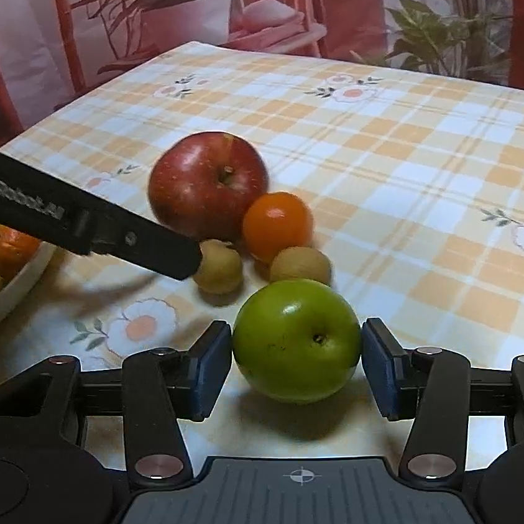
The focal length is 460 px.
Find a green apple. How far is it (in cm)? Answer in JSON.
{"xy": [294, 341], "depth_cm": 12.9}
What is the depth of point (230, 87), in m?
0.454
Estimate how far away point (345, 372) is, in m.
0.133
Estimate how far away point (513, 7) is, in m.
0.777
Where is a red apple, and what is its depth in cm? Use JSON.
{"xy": [205, 181], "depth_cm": 22.6}
